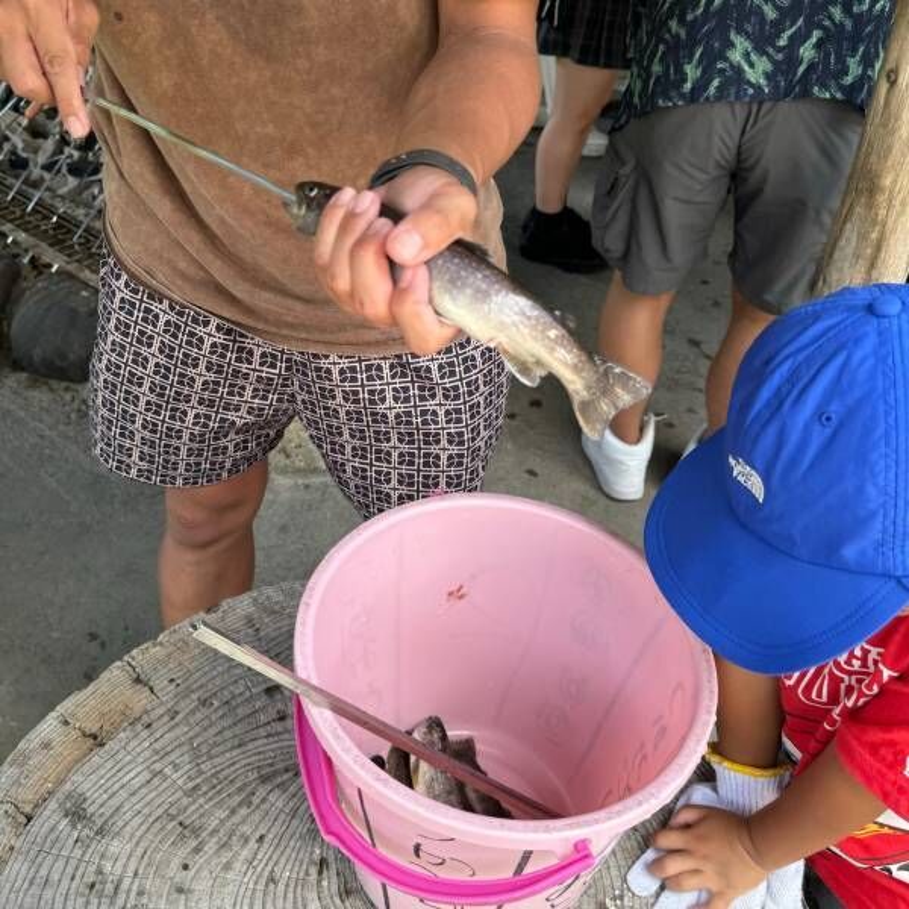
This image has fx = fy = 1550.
What distance is the dark stone at (x=55, y=327) from the camera at?
a) 3.27 m
b) 5.20 m
c) 1.30 m
d) 2.06 m
d
need width of the dark stone at (x=55, y=327)
a) 0.27 m
b) 0.14 m
c) 0.07 m
d) 0.52 m
b
Quick one: the white sneaker at (x=621, y=461) or the black wristwatch, which is farther out from the camera?
a) the white sneaker
b) the black wristwatch
a
gripper aperture needed for the metal skewer at (x=368, y=720)?
0.01 m
Quick one: depth of the metal skewer at (x=368, y=720)?
a) 1.00 m
b) 0.60 m
a
